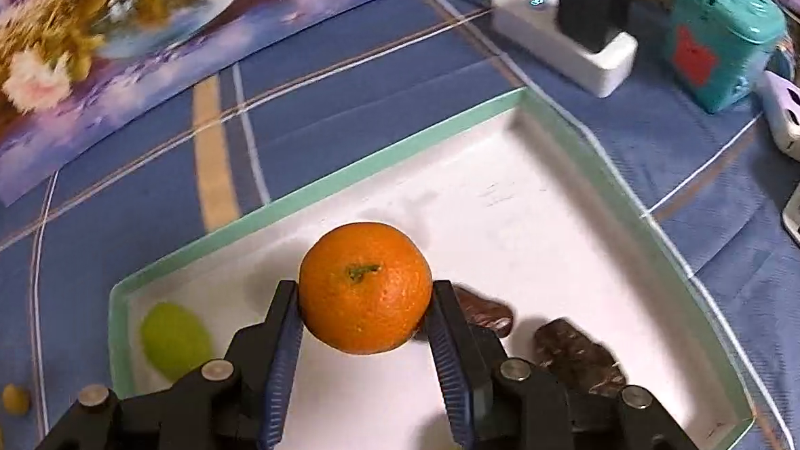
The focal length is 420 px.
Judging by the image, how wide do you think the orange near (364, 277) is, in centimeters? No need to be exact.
4 cm.
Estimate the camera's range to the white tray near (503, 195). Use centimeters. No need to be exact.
23 cm.
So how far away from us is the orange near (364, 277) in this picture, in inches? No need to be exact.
4 in.
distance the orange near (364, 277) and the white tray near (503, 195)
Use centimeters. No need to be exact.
15 cm.
